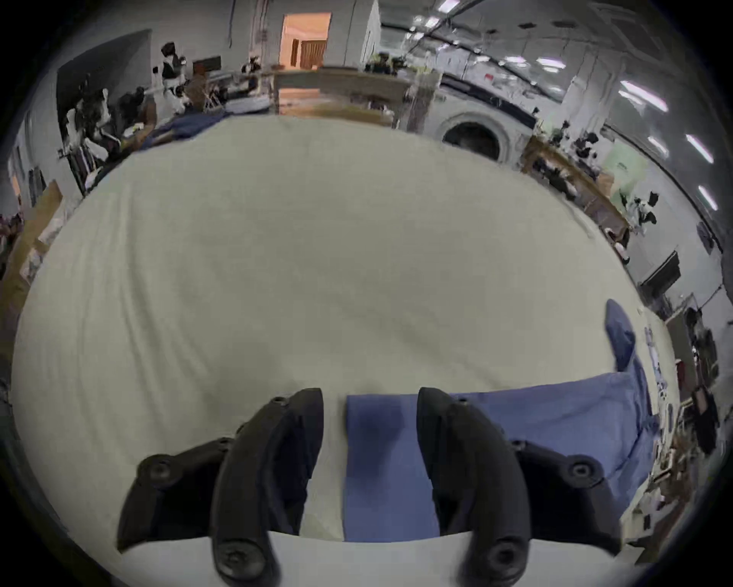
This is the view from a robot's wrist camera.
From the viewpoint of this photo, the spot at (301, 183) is 27.1 centimeters away.
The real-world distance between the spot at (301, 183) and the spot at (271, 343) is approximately 22.8 centimeters.
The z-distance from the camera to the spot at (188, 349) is 13.0 centimeters.
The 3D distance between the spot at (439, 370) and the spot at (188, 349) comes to 20.3 centimeters.
